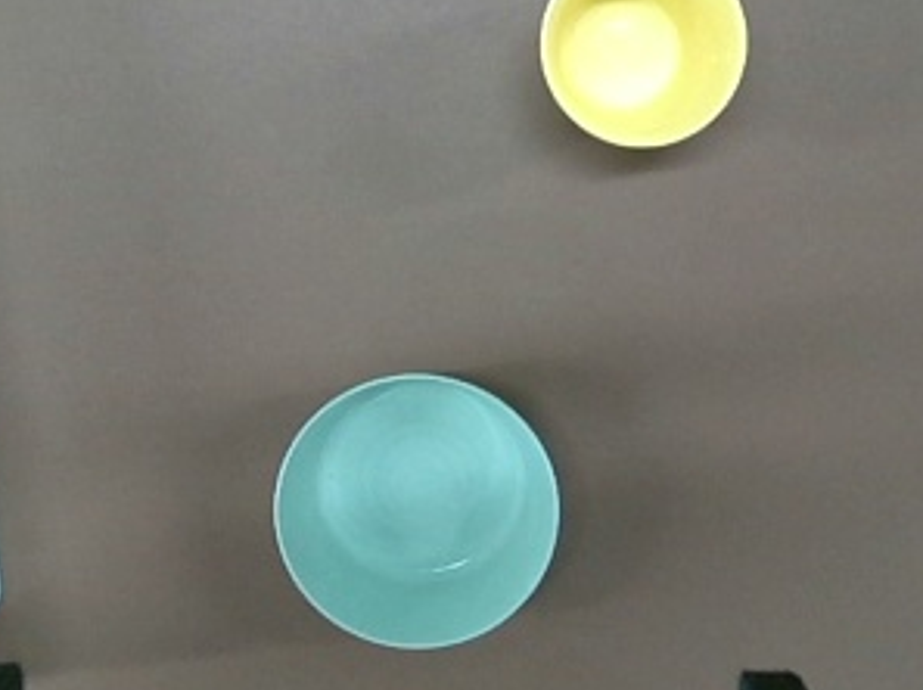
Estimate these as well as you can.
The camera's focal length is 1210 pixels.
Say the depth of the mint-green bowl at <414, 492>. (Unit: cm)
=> It's 55 centimetres away.
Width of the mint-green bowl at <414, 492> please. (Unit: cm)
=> Approximately 12 centimetres.
